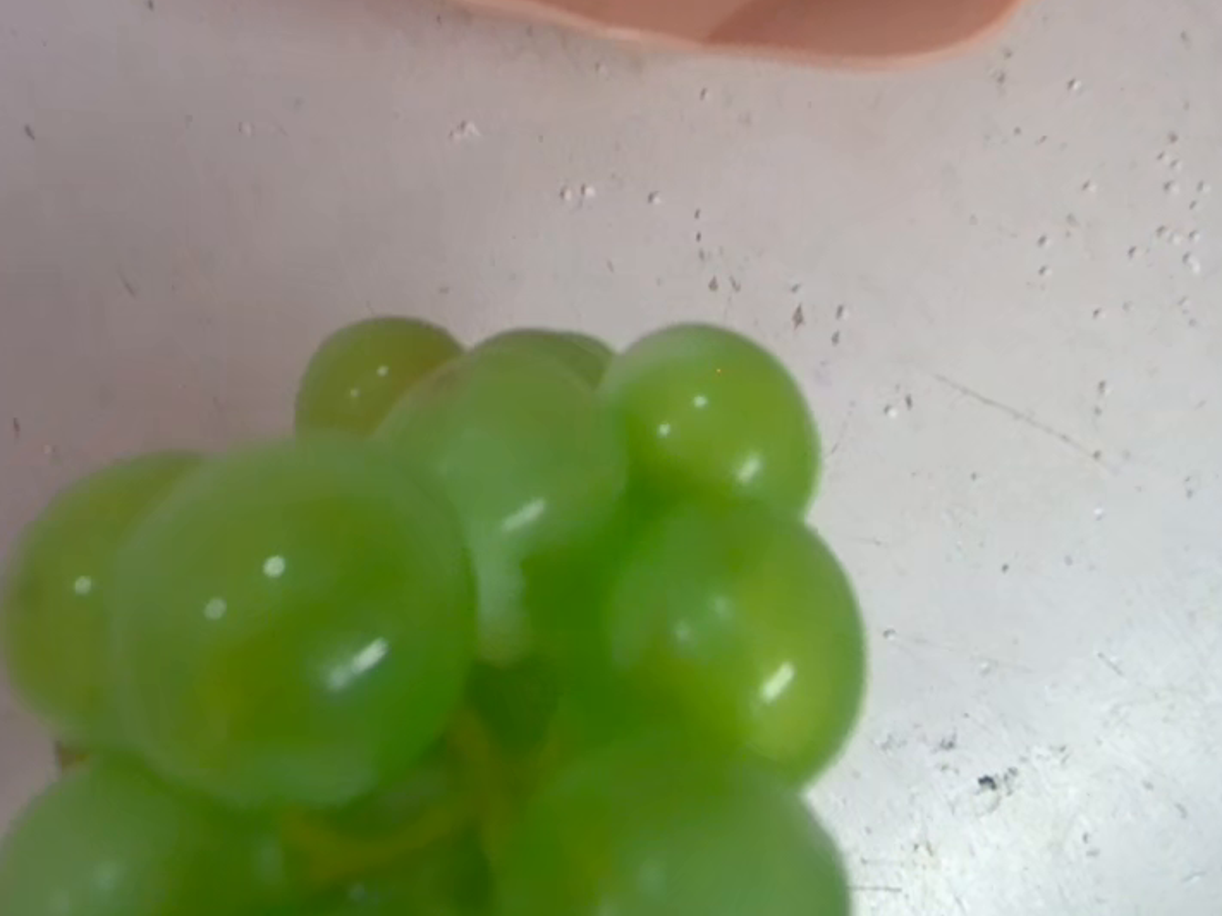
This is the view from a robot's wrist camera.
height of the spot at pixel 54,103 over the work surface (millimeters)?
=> Its height is 0 mm.
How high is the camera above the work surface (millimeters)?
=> It's 250 mm up.
